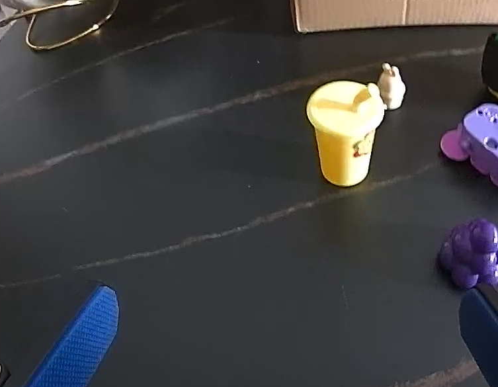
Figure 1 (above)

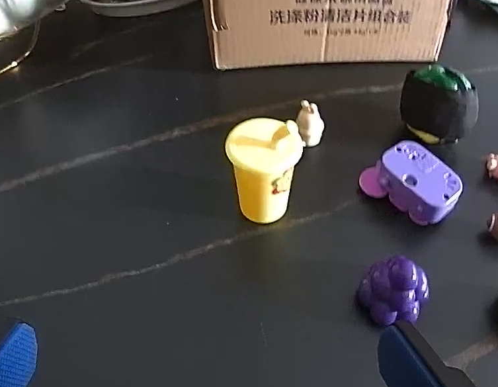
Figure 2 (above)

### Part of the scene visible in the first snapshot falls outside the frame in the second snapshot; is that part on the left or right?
left

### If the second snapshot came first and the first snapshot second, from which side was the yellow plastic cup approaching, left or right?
left

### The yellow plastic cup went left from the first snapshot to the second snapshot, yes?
yes

